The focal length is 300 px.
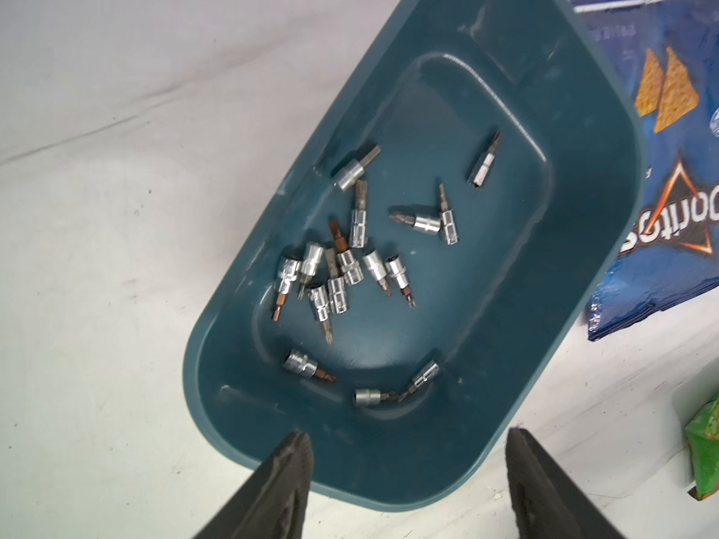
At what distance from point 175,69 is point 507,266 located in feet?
0.746

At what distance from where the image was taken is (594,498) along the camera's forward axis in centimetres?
30.4

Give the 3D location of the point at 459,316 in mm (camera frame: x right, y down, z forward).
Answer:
(76, 33, 219)

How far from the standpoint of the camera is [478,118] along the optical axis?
0.190 m

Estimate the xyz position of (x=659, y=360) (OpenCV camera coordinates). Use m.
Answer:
(0.308, 0.088, 0.277)

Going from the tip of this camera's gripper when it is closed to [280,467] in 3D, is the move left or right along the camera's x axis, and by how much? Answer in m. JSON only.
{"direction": "left", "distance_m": 0.031}

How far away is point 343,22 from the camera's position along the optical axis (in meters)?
0.166

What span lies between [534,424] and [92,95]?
368 mm

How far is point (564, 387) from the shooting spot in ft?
0.847

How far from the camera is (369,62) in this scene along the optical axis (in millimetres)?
116

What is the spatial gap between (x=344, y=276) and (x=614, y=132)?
0.562 feet

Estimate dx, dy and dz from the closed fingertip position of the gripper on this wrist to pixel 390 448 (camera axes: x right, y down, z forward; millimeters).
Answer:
(10, 61, 105)

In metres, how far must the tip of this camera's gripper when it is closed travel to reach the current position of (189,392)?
0.087

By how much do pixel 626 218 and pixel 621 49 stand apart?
113 mm

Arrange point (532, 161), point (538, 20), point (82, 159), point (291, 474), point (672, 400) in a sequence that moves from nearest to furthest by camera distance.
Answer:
point (291, 474), point (538, 20), point (82, 159), point (532, 161), point (672, 400)

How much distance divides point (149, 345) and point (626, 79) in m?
0.338

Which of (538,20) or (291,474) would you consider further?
(538,20)

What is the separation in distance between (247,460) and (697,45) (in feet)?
1.258

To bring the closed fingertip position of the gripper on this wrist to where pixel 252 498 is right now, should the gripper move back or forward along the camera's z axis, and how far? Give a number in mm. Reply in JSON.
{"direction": "back", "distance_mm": 25}

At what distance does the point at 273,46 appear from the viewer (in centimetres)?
16.4

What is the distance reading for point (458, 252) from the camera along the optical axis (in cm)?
20.8

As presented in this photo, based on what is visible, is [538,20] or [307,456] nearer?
[307,456]

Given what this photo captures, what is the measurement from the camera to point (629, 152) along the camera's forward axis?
0.490ft

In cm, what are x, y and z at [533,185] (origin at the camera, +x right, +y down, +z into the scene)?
(12.7, -5.8, 20.7)

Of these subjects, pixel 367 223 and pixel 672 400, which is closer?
pixel 367 223

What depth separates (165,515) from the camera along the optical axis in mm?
210

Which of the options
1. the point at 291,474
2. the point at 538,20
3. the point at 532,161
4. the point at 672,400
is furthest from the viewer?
the point at 672,400
